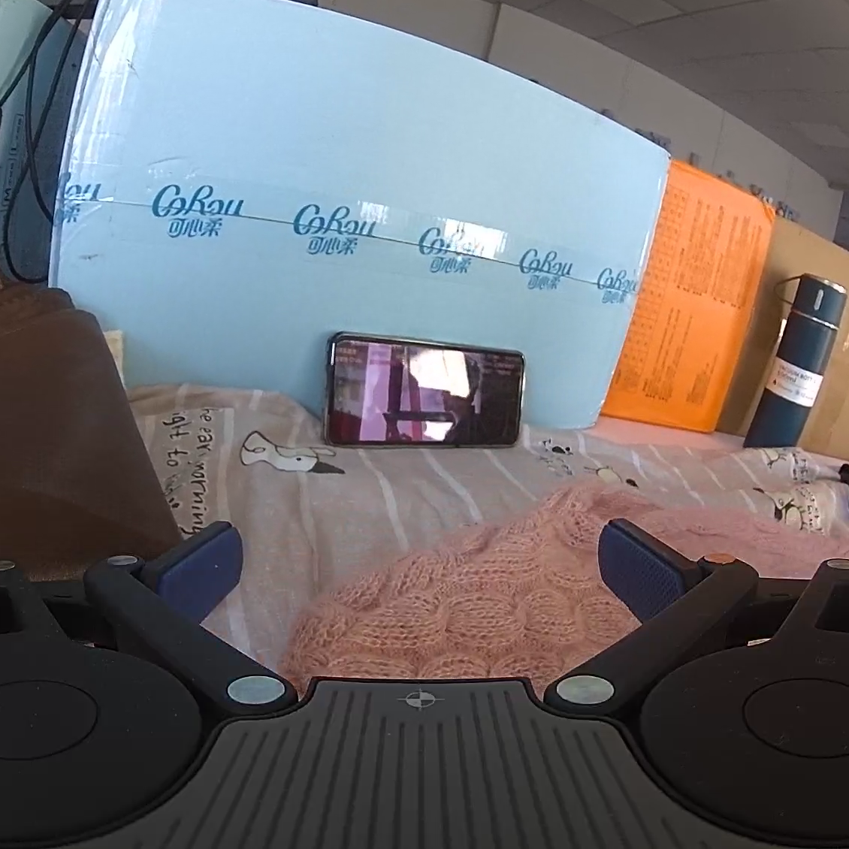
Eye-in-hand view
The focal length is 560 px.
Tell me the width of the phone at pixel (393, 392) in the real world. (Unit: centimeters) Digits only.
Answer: 7.3
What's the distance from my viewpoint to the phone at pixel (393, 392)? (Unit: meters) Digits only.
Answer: 0.382
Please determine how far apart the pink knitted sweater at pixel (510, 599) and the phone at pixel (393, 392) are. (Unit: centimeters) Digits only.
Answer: 19.8
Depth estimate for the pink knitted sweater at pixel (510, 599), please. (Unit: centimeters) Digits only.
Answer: 21.0
